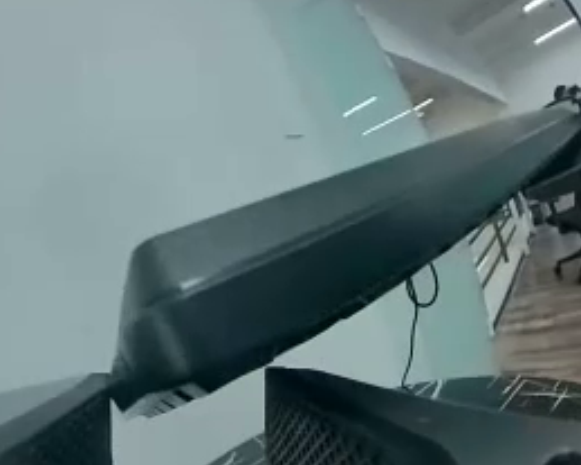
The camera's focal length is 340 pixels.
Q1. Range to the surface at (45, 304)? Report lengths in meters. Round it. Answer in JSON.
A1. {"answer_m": 0.49}

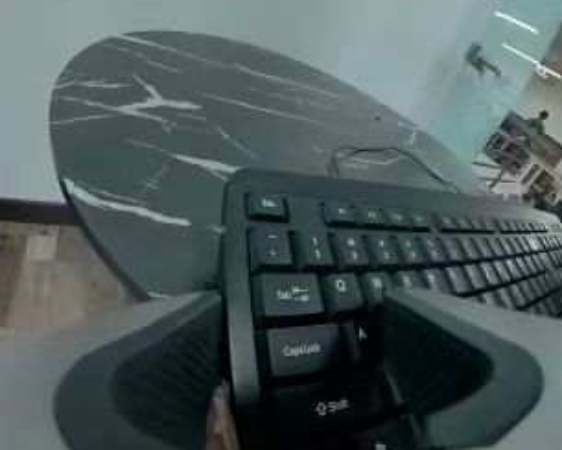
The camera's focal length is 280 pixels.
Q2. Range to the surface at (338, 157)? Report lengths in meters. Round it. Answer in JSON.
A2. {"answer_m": 0.33}

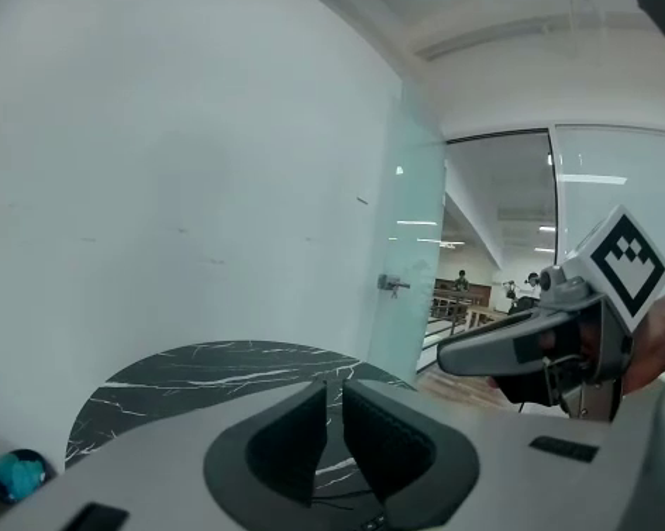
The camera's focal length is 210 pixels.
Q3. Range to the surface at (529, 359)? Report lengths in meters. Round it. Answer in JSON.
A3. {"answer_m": 0.10}

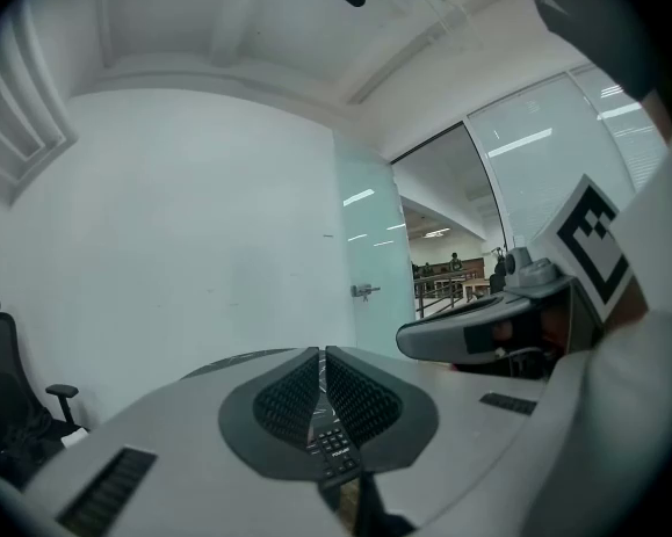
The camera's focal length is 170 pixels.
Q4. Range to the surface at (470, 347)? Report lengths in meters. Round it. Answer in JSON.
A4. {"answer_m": 0.08}

